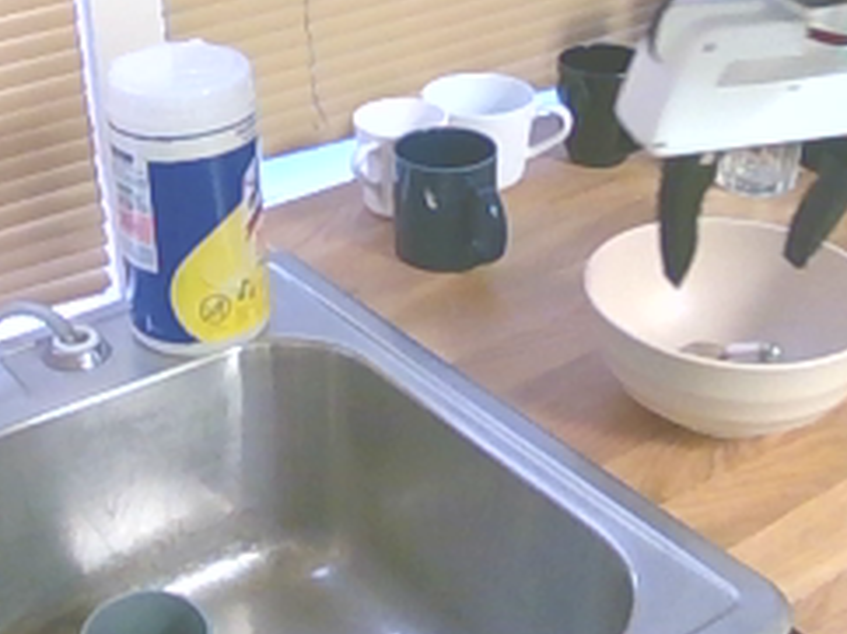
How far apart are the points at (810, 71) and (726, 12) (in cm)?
6.8
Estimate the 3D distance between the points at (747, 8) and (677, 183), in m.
0.113
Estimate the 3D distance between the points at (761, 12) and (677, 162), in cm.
10.2
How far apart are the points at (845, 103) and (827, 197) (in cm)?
7.7
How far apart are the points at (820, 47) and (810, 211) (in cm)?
13.3
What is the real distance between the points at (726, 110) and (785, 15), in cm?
5.5
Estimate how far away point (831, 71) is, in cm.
70.9
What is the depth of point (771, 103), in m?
0.709
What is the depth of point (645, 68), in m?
0.699
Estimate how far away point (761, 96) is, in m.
0.704
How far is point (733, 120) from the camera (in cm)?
70.8
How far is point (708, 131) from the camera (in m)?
0.707
